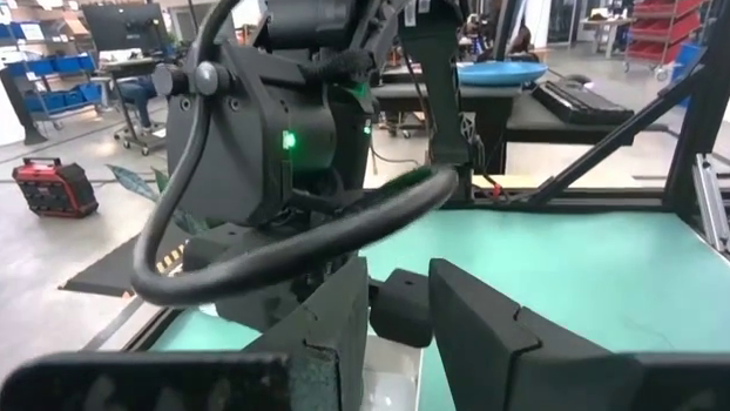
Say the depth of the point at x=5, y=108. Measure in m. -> 4.280 m.
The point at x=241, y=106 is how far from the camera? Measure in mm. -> 166 mm.
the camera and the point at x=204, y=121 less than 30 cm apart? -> Yes.
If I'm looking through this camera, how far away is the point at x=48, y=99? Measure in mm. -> 4439 mm.
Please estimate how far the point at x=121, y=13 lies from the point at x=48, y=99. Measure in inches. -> 59.3 in.
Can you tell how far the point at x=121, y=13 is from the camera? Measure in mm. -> 3915 mm.
